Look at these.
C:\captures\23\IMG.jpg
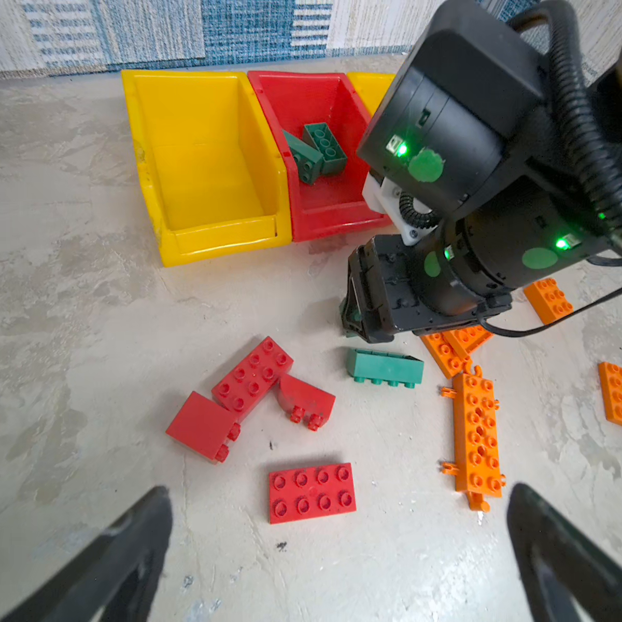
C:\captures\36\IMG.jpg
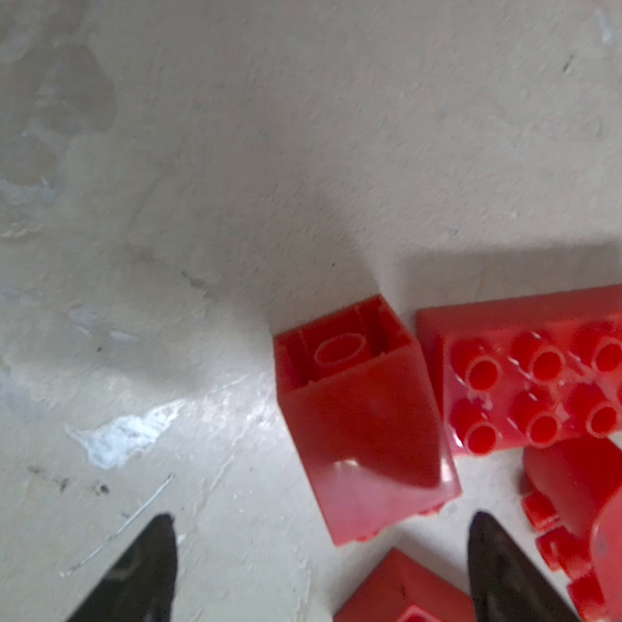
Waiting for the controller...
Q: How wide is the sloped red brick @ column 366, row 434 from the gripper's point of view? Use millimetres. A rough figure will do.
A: Width-wise, the sloped red brick @ column 366, row 434 comes in at 31 millimeters.
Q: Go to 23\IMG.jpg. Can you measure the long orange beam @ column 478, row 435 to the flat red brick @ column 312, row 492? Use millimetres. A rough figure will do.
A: A string stretched from the long orange beam @ column 478, row 435 to the flat red brick @ column 312, row 492 would measure 152 millimeters.
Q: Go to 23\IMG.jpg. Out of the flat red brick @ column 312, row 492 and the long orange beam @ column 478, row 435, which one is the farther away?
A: Of the pair the flat red brick @ column 312, row 492 and the long orange beam @ column 478, row 435, the one farther out is the long orange beam.
